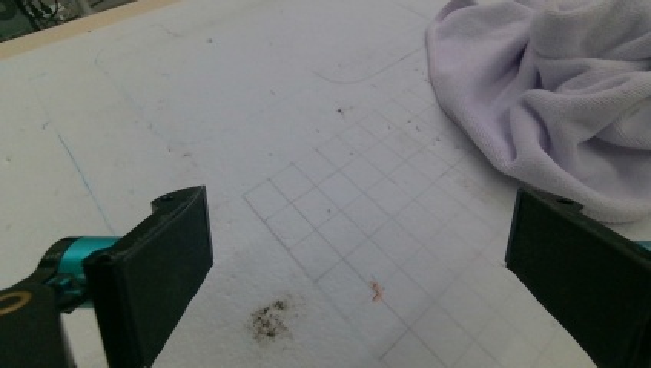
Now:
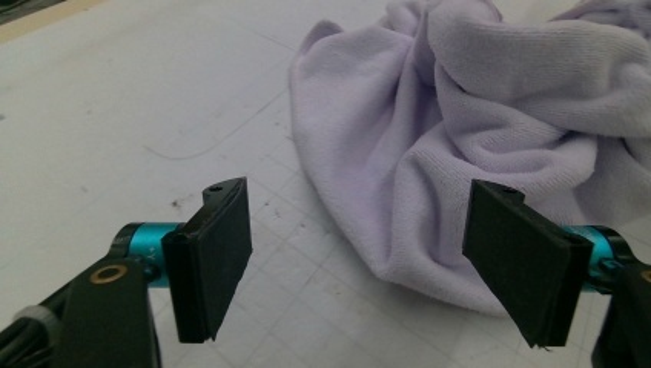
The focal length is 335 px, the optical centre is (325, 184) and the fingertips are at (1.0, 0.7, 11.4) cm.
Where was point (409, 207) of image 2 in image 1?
[526, 129]
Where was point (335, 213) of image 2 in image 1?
[469, 129]
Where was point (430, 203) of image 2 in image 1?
[540, 126]
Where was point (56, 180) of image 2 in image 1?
[252, 84]
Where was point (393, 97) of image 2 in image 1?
[520, 58]
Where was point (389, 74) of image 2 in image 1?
[519, 39]
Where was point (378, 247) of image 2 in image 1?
[505, 152]
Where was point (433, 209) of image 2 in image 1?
[543, 130]
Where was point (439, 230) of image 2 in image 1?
[550, 143]
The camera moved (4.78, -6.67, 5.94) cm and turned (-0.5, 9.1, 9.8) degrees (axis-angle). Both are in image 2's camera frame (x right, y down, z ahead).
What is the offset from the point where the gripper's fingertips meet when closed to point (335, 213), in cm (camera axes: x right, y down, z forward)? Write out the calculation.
Match in image 1: (469, 129)
Lens distortion: small
Without the rotation = (469, 129) rotated by (0.5, -9.1, -9.8) degrees = (399, 111)
Shift in y = 111 - 213 = -102 px
Pixels from centre = 111 - 184 = -73 px
Depth = (focal length · move down - pixels from centre · move ahead) / shift = (335 · (-6.67) - (-73) · 5.94) / (-102) = (-2234.45 - (-433.62)) / (-102) = -1800.83 / (-102) = 17.7 cm
Right of the camera = (x - centre x) · depth / focal length = (335 - 325) · 17.7 / 335 = 0.5 cm
Down from the camera = (y - centre y) · depth / focal length = (213 - 184) · 17.7 / 335 = 1.5 cm
From the fingertips = (right, down, depth) - fingertips = (0.5, 1.5, 17.7) - (1.0, 0.7, 11.4) = (-0.5, 0.8, 6.3) cm
Between the fingers? no
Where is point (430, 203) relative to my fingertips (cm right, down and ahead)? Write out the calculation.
Match in image 1: (540, 126)
Lens distortion: small
Without the rotation = (540, 126) rotated by (0.5, -9.1, -9.8) degrees = (460, 99)
Shift in y = 99 - 203 = -104 px
Pixels from centre = 99 - 184 = -85 px
Depth = (focal length · move down - pixels from centre · move ahead) / shift = (335 · (-6.67) - (-85) · 5.94) / (-104) = (-2234.45 - (-504.9)) / (-104) = -1729.55 / (-104) = 16.6 cm
Right of the camera = (x - centre x) · depth / focal length = (430 - 325) · 16.6 / 335 = 5.2 cm
Down from the camera = (y - centre y) · depth / focal length = (203 - 184) · 16.6 / 335 = 0.9 cm
From the fingertips = (right, down, depth) - fingertips = (5.2, 0.9, 16.6) - (1.0, 0.7, 11.4) = (4.2, 0.2, 5.2) cm
Between the fingers? no
